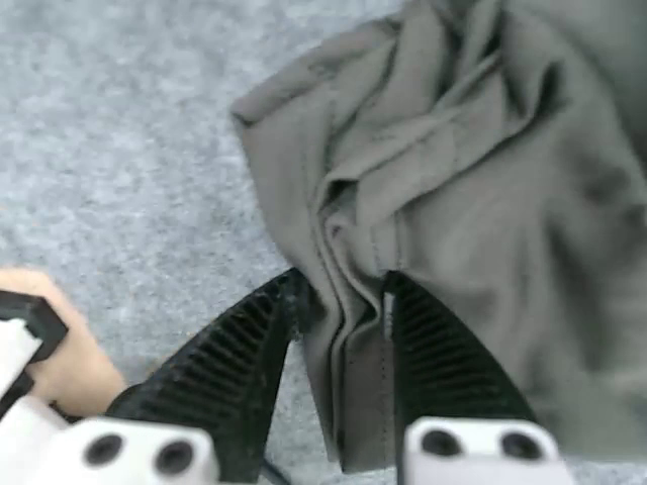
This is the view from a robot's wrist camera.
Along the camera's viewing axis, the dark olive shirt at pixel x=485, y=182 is 0.106 m out.
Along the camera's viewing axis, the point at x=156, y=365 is 0.138 m out.
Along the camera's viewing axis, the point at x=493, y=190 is 0.107 m out.
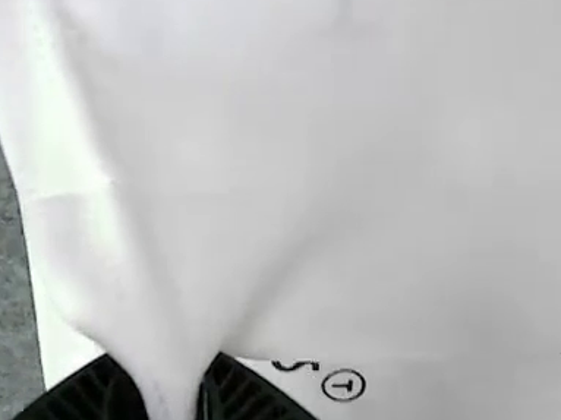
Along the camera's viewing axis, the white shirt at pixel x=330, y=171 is 0.155 m out.
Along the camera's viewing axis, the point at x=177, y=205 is 0.148 m out.
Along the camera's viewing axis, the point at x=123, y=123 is 0.144 m out.
